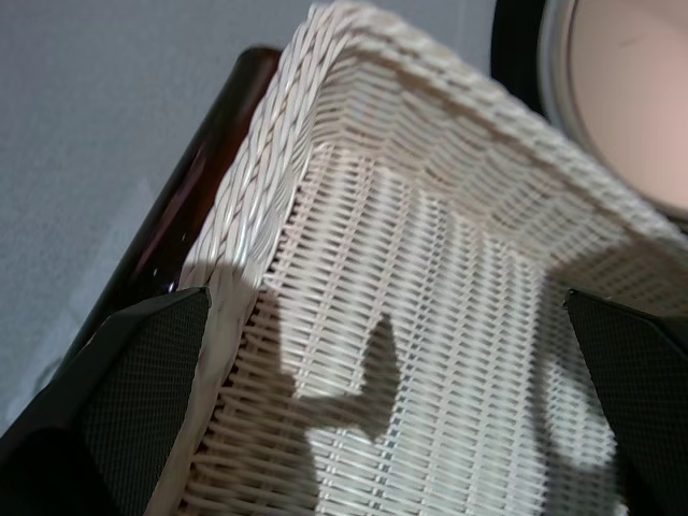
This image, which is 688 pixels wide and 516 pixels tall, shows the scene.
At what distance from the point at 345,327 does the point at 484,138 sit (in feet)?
0.356

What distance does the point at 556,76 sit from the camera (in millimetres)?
299

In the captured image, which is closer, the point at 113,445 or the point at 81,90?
the point at 113,445

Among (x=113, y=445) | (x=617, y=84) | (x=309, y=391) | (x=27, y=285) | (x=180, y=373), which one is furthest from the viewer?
(x=27, y=285)

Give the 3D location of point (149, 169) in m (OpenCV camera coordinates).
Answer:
(-0.233, -0.114, 0.512)

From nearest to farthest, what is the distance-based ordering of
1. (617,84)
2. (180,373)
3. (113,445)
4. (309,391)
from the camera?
(113,445)
(180,373)
(309,391)
(617,84)

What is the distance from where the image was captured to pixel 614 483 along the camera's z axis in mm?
231

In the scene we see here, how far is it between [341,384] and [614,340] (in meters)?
0.117

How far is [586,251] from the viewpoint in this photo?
0.755 feet

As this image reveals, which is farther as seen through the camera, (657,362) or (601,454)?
(601,454)

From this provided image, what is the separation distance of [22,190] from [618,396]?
56.5 cm

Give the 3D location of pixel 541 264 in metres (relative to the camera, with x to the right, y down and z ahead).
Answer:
(0.117, 0.002, 0.245)

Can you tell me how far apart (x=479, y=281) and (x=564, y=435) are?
96mm

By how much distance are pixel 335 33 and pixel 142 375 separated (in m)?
0.131

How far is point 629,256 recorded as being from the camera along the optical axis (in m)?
0.224

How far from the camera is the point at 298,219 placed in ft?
0.625

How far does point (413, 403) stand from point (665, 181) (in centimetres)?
21.4

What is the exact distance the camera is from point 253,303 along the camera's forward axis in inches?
6.84

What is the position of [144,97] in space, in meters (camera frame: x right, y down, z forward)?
(-0.252, -0.212, 0.536)

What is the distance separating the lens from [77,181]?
1.579 feet

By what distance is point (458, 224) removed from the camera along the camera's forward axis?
0.228 metres

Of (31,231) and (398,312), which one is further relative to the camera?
(31,231)

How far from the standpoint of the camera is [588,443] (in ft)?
0.759
